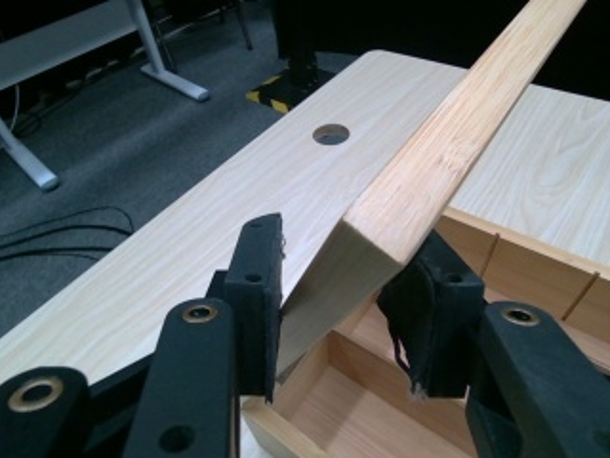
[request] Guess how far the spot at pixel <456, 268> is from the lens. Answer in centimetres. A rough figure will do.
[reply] roughly 8 cm
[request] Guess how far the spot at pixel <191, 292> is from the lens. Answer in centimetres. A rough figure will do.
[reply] roughly 41 cm
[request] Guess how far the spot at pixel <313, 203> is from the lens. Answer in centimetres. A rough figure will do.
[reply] roughly 48 cm
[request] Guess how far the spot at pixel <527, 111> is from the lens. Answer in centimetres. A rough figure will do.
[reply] roughly 57 cm
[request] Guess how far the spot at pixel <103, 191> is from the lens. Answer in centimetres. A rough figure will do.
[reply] roughly 154 cm
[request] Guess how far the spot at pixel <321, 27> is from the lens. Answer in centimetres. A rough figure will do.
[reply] roughly 156 cm
